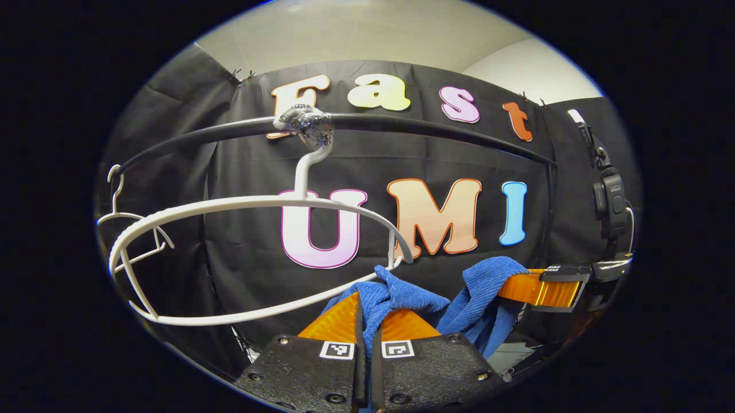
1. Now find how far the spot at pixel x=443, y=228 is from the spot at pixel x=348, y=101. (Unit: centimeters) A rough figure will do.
Straight line: 54 cm.
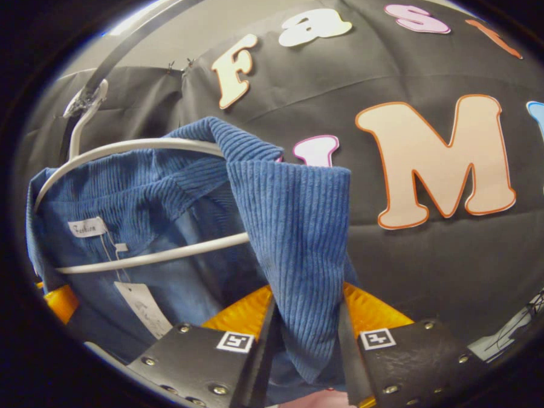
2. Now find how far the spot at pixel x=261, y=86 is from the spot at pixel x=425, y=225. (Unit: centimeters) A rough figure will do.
Straight line: 64 cm.
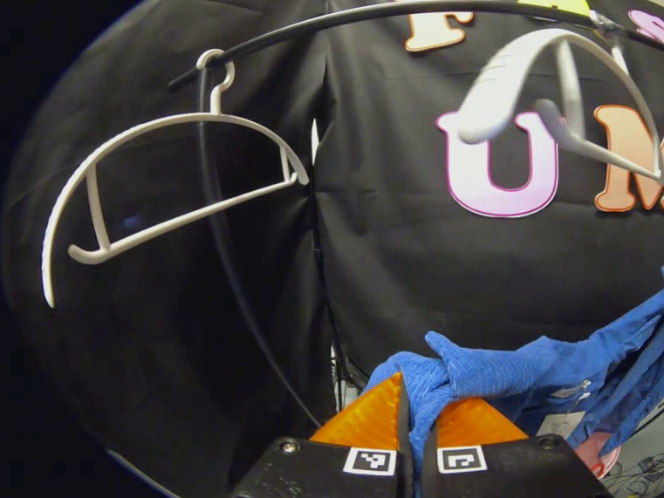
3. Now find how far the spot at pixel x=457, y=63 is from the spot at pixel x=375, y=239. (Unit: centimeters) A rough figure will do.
Straight line: 54 cm.
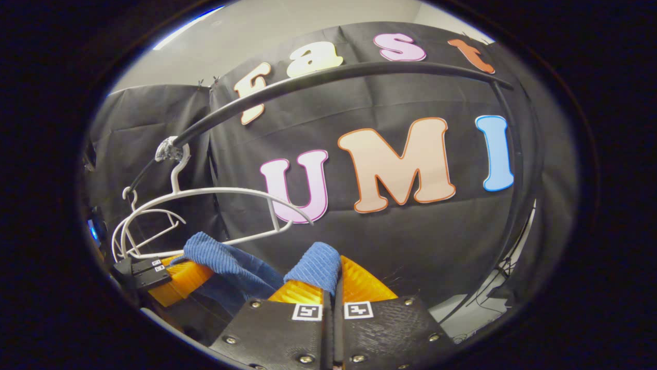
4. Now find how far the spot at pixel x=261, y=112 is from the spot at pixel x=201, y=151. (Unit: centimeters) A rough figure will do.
Straight line: 44 cm.
